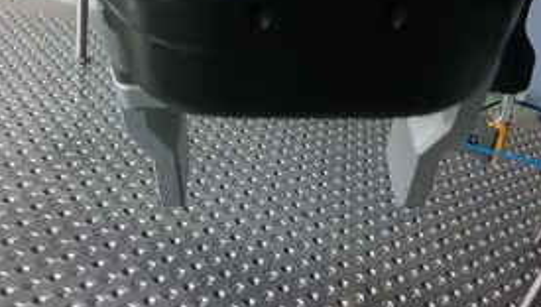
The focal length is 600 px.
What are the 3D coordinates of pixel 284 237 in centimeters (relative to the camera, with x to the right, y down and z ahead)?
(1.0, 6.2, 44.3)

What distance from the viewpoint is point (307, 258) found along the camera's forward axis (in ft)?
1.398

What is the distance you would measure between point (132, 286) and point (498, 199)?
350 mm

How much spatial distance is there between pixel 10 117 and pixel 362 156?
319 mm

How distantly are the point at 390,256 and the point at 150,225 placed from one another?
7.04 inches

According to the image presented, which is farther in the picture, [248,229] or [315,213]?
[315,213]

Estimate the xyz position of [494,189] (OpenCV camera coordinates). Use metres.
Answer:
(0.210, 0.034, 0.569)

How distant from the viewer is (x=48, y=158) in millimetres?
468

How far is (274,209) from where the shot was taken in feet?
1.541

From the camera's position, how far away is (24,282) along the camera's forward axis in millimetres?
354

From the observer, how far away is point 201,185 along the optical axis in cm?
47.8

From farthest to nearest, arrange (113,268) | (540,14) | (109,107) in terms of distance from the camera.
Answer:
(540,14) → (109,107) → (113,268)

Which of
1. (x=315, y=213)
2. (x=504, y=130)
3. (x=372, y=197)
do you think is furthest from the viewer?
(x=372, y=197)

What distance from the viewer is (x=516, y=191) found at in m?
0.574

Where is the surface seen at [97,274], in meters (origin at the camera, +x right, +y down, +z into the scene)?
(-0.109, 0.076, 0.371)

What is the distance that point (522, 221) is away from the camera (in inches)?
20.81

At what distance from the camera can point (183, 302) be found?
0.367m

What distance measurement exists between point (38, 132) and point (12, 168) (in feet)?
0.181

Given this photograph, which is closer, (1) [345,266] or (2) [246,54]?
(2) [246,54]

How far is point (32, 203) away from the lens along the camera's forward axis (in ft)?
1.365

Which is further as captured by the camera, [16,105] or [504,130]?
[16,105]

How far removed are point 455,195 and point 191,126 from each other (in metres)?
0.248

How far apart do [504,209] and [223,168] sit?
0.831ft
